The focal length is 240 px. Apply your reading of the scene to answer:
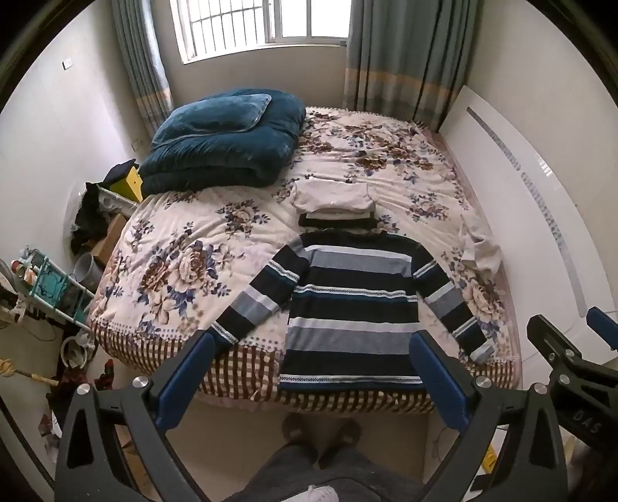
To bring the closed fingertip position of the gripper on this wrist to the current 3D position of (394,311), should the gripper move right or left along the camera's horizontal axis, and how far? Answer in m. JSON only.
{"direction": "right", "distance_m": 0.288}

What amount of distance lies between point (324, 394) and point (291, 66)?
6.817 feet

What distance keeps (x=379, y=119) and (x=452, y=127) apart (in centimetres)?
57.4

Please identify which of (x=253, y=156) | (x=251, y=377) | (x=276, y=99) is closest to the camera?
(x=251, y=377)

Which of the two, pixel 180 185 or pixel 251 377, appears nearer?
pixel 251 377

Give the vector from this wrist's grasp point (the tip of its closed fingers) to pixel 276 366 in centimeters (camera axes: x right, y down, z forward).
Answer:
(-9.7, 28.2, 53.7)

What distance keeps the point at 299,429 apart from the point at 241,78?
96.31 inches

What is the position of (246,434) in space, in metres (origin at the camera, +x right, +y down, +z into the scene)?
(-0.312, 0.861, 0.921)

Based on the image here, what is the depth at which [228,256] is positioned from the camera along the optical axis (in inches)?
34.02

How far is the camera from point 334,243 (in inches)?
34.73

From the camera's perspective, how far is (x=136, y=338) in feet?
2.224

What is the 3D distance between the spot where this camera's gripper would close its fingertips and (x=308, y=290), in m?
0.653

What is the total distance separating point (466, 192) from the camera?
1.087 metres

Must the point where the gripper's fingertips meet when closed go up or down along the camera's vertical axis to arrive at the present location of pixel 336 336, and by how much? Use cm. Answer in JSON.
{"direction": "down", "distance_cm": 19.4}

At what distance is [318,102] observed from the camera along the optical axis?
1649 millimetres

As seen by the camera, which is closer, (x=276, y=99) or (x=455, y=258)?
(x=455, y=258)

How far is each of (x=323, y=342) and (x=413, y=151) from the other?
120.0 cm

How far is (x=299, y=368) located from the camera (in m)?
0.655

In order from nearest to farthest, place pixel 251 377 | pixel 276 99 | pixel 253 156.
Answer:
pixel 251 377 < pixel 253 156 < pixel 276 99

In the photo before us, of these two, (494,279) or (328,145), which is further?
(328,145)

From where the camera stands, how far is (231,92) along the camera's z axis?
3.919 ft

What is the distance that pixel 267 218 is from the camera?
0.960m

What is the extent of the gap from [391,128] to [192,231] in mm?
1384

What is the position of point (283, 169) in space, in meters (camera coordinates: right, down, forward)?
(-0.127, -0.463, 1.115)

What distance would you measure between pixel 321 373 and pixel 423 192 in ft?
3.126

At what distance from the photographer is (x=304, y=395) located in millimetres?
618

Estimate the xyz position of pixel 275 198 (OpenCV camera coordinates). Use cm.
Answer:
(-14.9, -28.4, 101.8)
